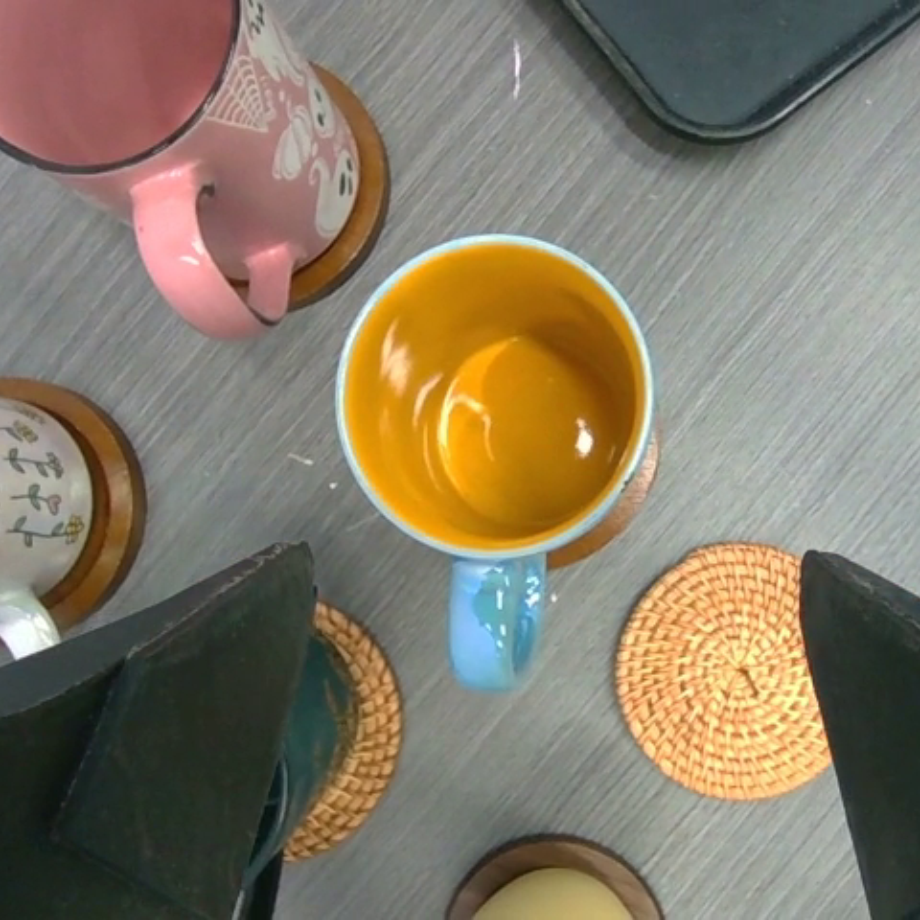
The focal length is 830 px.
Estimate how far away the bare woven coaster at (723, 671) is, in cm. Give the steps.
Real size ≈ 9.9 cm
Opposite edges: (695, 548), (734, 800)
Apparent size = sqrt((734 - 695)^2 + (800 - 548)^2) = 255 px
Depth = focal length * real size / apparent size = 830 * 9.9 / 255 = 32.2 cm
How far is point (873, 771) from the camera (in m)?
0.11
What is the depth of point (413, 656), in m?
0.34
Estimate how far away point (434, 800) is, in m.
0.33
